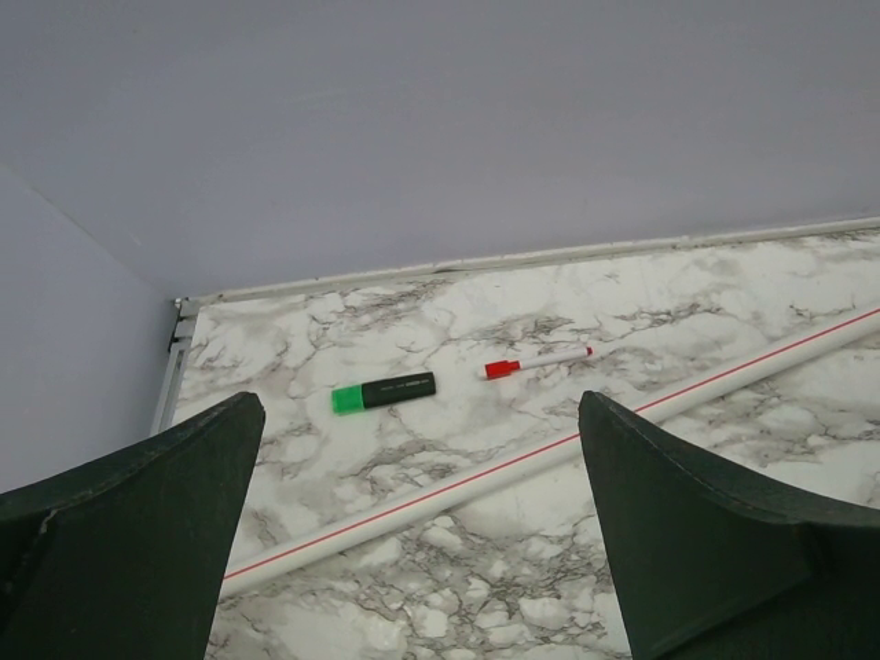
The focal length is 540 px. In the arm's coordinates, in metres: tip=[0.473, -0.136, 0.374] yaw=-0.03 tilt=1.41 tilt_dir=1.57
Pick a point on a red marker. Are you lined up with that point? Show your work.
Red marker: pixel (505, 367)
Going straight down, the gripper lands at: (505, 570)
Offset right in the picture ≈ 0.012 m
Offset up in the picture ≈ 0.183 m
Picture right, in the arm's axes = (cos(yaw), sin(yaw)) = (cos(-0.03), sin(-0.03)) = (1.000, -0.030)
Picture up, in the arm's axes = (-sin(yaw), cos(yaw)) = (0.030, 1.000)
Move = offset right × picture right + offset up × picture up = 0.012 × (1.000, -0.030) + 0.183 × (0.030, 1.000) = (0.017, 0.183) m
New position = tip + move = (0.473, -0.136) + (0.017, 0.183) = (0.490, 0.047) m
Length of the move = √(0.017² + 0.183²) = 0.184 m
Lined up (within 0.02 m)? 0.184 ≥ 0.02, so no
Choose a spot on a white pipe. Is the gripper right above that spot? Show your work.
White pipe: pixel (734, 374)
Going straight down, the gripper lands at: (505, 570)
Offset right in the picture ≈ 0.218 m
Offset up in the picture ≈ 0.158 m
Picture right, in the arm's axes = (cos(yaw), sin(yaw)) = (cos(-0.03), sin(-0.03)) = (1.000, -0.030)
Picture up, in the arm's axes = (-sin(yaw), cos(yaw)) = (0.030, 1.000)
Move = offset right × picture right + offset up × picture up = 0.218 × (1.000, -0.030) + 0.158 × (0.030, 1.000) = (0.223, 0.151) m
New position = tip + move = (0.473, -0.136) + (0.223, 0.151) = (0.696, 0.015) m
Length of the move = √(0.223² + 0.151²) = 0.269 m
Lined up (within 0.02 m)? 0.269 ≥ 0.02, so no
